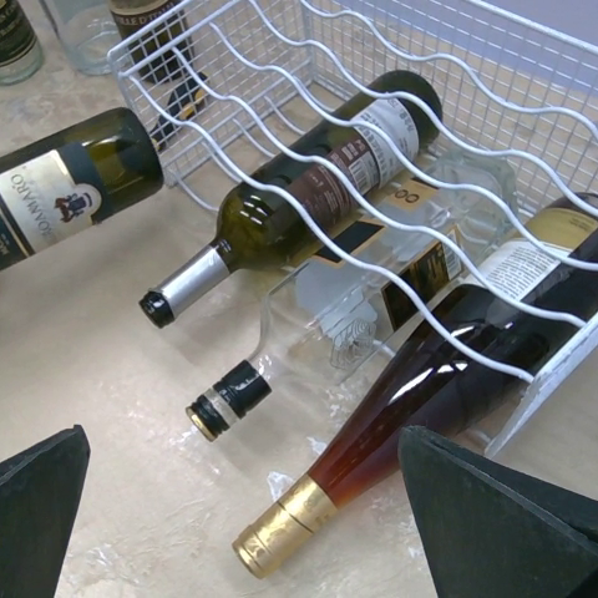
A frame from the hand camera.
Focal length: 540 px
Question: A curtain drawn across the picture starting from the left side would cover which first, the black cap at [155, 305] or the wine bottle at [265, 239]?
[1] the wine bottle
[2] the black cap
Answer: 2

Question: From the viewpoint of someone looking back toward the camera, is the black cap at [155, 305] left of the wine bottle at [265, 239]?
[1] yes
[2] no
Answer: 2

